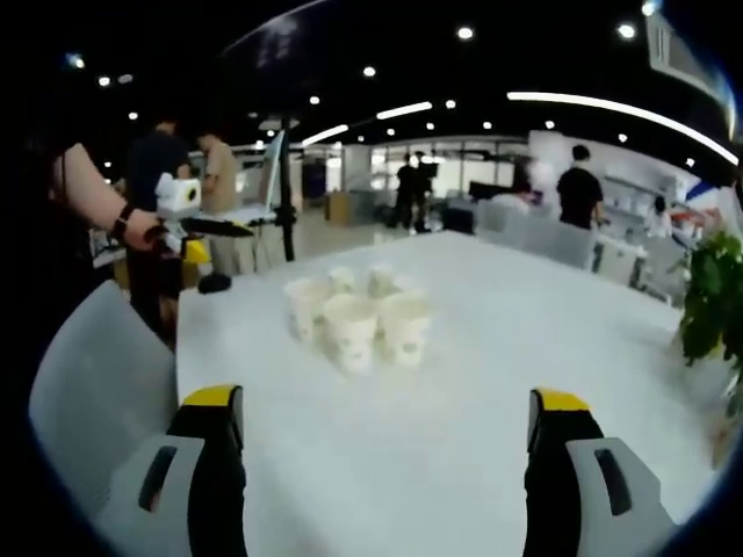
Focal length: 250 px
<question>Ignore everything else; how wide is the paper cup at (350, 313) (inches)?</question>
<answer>I'd put it at 2 in.</answer>
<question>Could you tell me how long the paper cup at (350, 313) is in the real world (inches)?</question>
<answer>I make the paper cup at (350, 313) about 4 in.</answer>
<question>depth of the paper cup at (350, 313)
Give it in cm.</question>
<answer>Estimated at 31 cm.</answer>
